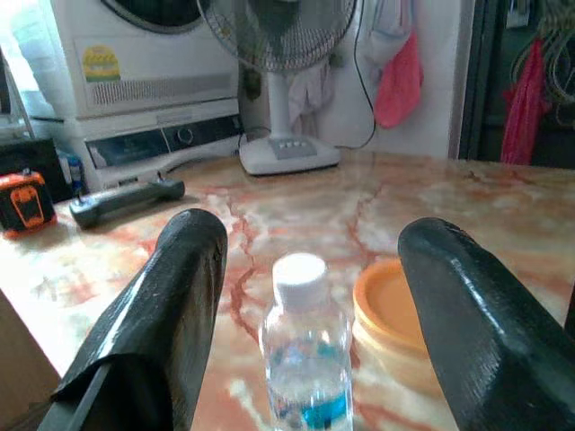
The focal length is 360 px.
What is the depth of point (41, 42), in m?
0.935
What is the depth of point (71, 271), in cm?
48.9
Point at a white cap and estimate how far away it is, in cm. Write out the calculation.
Position in the image: (300, 286)
Endpoints: (298, 253), (302, 310)
Apparent size = sqrt((302 - 298)^2 + (310 - 253)^2) = 57 px
Physical size: about 3.2 cm
Depth = focal length * physical size / apparent size = 360 * 3.2 / 57 = 20.2 cm
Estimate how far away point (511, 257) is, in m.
0.439
